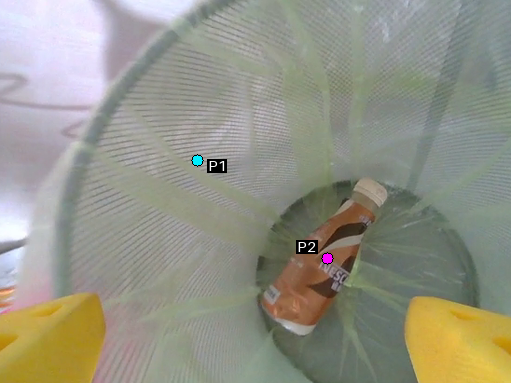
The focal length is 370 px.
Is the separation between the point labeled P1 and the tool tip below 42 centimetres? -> Yep
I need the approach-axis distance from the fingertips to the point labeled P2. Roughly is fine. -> 20 centimetres
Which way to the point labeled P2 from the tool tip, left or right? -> Right
